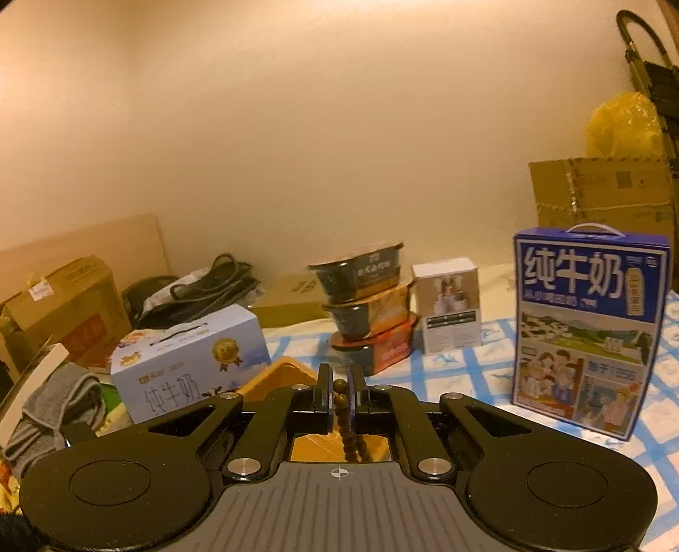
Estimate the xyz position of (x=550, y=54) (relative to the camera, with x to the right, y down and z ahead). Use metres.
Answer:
(0.850, -0.917, 0.878)

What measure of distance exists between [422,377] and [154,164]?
148.9 centimetres

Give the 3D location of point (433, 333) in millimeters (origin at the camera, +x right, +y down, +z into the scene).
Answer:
(199, 119, 658)

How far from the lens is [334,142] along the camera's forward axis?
117.2 centimetres

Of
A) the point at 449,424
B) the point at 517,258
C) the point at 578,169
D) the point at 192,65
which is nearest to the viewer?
the point at 449,424

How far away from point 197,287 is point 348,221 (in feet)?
2.021

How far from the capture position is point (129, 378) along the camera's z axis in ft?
1.327

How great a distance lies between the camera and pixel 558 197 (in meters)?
0.678

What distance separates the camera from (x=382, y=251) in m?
0.618

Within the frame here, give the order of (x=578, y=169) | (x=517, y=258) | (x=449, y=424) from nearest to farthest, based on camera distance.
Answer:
(x=449, y=424)
(x=517, y=258)
(x=578, y=169)

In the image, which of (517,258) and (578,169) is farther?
(578,169)

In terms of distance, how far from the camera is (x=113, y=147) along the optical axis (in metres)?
1.189

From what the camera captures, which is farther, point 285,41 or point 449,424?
point 285,41

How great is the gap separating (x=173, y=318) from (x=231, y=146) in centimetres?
74.8

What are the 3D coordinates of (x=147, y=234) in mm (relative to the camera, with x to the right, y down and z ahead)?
(-891, -206, 1313)

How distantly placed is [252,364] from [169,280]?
39.79 inches

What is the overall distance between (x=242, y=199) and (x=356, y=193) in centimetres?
47.6

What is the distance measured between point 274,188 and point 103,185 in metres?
0.816

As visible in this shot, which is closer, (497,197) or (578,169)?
(578,169)

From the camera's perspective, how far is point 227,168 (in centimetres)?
127.5

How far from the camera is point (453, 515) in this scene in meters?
0.041

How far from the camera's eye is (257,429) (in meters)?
0.068

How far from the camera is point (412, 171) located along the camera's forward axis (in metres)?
1.147
